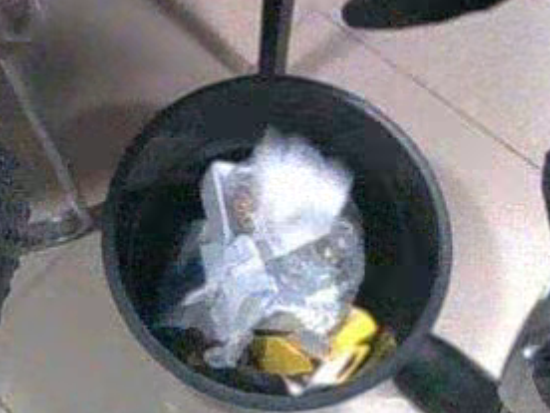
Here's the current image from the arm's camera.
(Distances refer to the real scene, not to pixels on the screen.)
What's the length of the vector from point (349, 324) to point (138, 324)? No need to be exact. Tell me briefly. approx 20 cm
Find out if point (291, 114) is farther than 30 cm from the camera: Yes
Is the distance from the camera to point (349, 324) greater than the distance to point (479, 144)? No
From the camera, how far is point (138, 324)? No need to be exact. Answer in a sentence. The depth is 54 cm.
